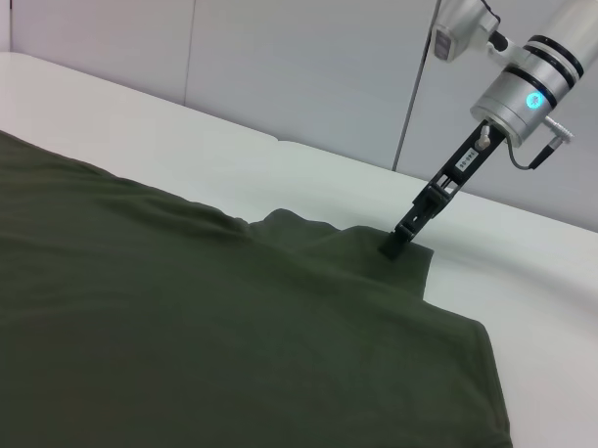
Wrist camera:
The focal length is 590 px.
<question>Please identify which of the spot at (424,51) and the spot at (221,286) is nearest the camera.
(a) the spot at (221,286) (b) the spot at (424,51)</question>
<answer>a</answer>
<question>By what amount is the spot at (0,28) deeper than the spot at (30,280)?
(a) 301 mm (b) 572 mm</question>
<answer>b</answer>
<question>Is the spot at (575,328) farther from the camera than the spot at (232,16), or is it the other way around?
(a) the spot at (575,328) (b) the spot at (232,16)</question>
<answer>b</answer>
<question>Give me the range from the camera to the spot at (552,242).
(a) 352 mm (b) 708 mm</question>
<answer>b</answer>
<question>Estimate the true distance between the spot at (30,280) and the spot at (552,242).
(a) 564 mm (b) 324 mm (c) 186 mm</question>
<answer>a</answer>
